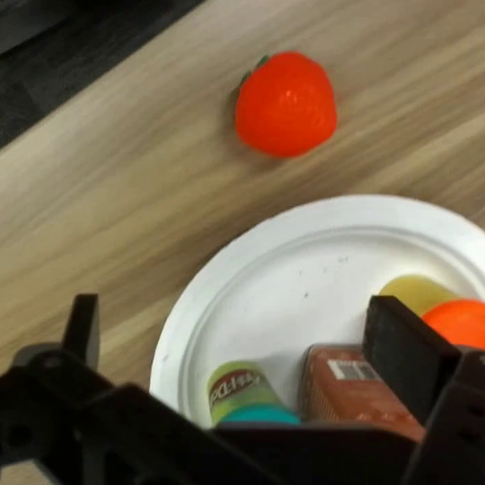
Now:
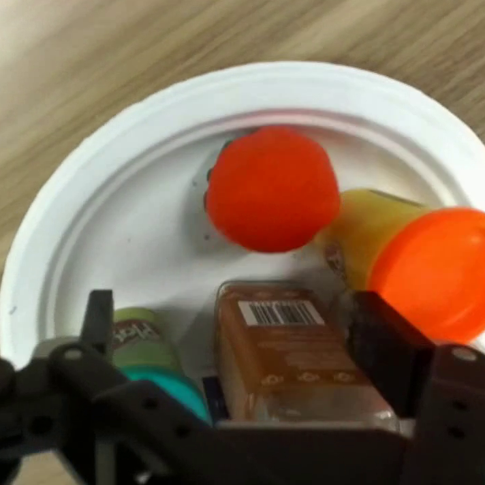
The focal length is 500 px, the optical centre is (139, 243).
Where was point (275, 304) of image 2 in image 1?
[355, 364]
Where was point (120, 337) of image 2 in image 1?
[240, 383]
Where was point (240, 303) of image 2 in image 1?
[329, 361]
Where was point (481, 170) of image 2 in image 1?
out of view
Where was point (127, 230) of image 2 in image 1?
[245, 303]
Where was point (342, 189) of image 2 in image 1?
[404, 279]
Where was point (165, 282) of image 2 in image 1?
[269, 342]
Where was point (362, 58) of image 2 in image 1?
[420, 191]
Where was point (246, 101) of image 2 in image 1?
[340, 220]
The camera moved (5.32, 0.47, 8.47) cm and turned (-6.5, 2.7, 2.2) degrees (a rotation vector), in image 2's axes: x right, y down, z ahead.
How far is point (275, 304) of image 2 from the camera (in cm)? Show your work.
Same point in image 1: (355, 364)
Lens distortion: small
Corrected for the turn = (355, 364) rotated by (6.5, -2.7, -2.2) degrees = (327, 296)
Parallax in x = 327 − 275 = 52 px
Pixels from centre = 327 − 139 = 188 px
Depth = (focal length × move right − pixels from centre × move ahead) / parallax = (500 × 5.32 − 188 × 8.47) / 52 = (2660 − 1592.36) / 52 = 1067.64 / 52 = 20.5 cm
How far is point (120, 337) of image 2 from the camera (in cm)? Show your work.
Same point in image 1: (240, 383)
Lens distortion: small
Corrected for the turn = (240, 383) rotated by (6.5, -2.7, -2.2) degrees = (218, 319)
Parallax in x = 218 − 120 = 98 px
Pixels from centre = 218 − 139 = 79 px
Depth = (focal length × move right − pixels from centre × move ahead) / parallax = (500 × 5.32 − 79 × 8.47) / 98 = (2660 − 669.13) / 98 = 1990.87 / 98 = 20.3 cm
